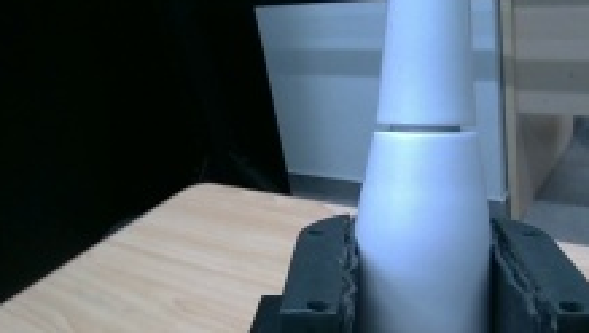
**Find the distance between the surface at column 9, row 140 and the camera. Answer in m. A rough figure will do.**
approximately 1.35 m

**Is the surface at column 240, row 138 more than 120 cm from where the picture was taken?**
yes

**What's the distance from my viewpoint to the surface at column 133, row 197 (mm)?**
approximately 1620 mm

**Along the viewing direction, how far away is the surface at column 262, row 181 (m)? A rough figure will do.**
approximately 1.64 m

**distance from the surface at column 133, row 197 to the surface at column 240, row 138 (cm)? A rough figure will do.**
approximately 33 cm

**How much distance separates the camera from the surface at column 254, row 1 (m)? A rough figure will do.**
approximately 1.37 m

